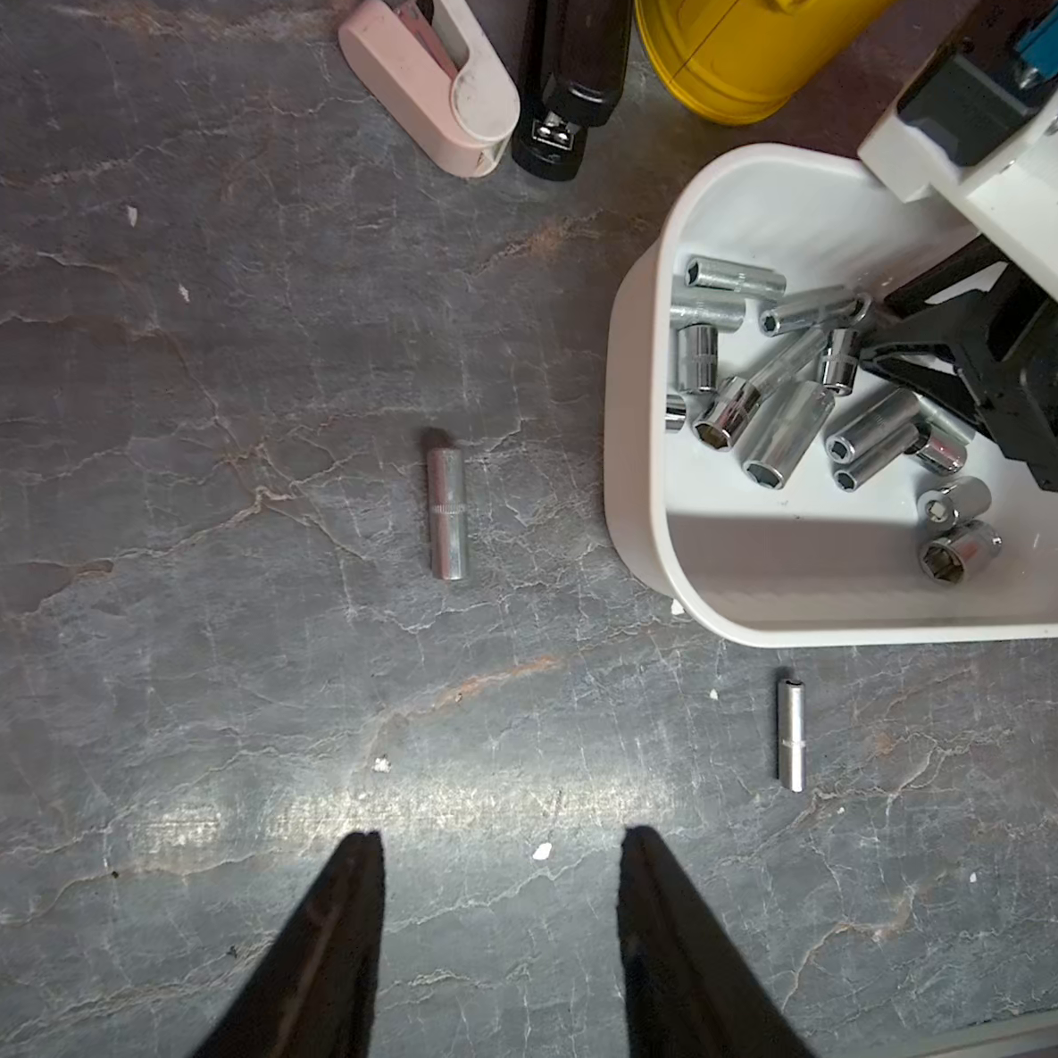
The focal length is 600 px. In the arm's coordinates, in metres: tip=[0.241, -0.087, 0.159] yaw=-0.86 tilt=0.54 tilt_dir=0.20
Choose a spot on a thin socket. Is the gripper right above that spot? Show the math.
Thin socket: at (791, 730)
Going straight down, the gripper lands at: (393, 653)
Error right in the image: about 0.185 m
Error up in the image: about -0.044 m
Image right, in the arm's axes = (cos(yaw), sin(yaw)) = (cos(-0.86), sin(-0.86)) = (0.652, -0.758)
Image up, in the arm's axes = (-sin(yaw), cos(yaw)) = (0.758, 0.652)
Move = error right * image right + error up * image up = 0.185 * (0.652, -0.758) + (-0.044) * (0.758, 0.652) = (0.087, -0.169) m
Target = tip + move = (0.241, -0.087) + (0.087, -0.169) = (0.328, -0.256) m
Distance to move = sqrt(0.087^2 + (-0.169)^2) = 0.190 m
Lined up (within 0.02 m)? 0.190 >= 0.02, so no
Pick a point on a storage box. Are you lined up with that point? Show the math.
Storage box: at (635, 470)
Going straight down, the gripper lands at: (393, 653)
Error right in the image: about 0.079 m
Error up in the image: about 0.066 m
Image right, in the arm's axes = (cos(yaw), sin(yaw)) = (cos(-0.86), sin(-0.86)) = (0.652, -0.758)
Image up, in the arm's axes = (-sin(yaw), cos(yaw)) = (0.758, 0.652)
Move = error right * image right + error up * image up = 0.079 * (0.652, -0.758) + 0.066 * (0.758, 0.652) = (0.102, -0.017) m
Target = tip + move = (0.241, -0.087) + (0.102, -0.017) = (0.343, -0.104) m
Distance to move = sqrt(0.102^2 + (-0.017)^2) = 0.103 m
Lined up (within 0.02 m)? 0.103 >= 0.02, so no
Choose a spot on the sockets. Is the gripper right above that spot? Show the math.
Sockets: at (783, 430)
Going straight down, the gripper lands at: (393, 653)
Error right in the image: about 0.172 m
Error up in the image: about 0.086 m
Image right, in the arm's axes = (cos(yaw), sin(yaw)) = (cos(-0.86), sin(-0.86)) = (0.652, -0.758)
Image up, in the arm's axes = (-sin(yaw), cos(yaw)) = (0.758, 0.652)
Move = error right * image right + error up * image up = 0.172 * (0.652, -0.758) + 0.086 * (0.758, 0.652) = (0.177, -0.074) m
Target = tip + move = (0.241, -0.087) + (0.177, -0.074) = (0.418, -0.161) m
Distance to move = sqrt(0.177^2 + (-0.074)^2) = 0.192 m
Lined up (within 0.02 m)? 0.192 >= 0.02, so no
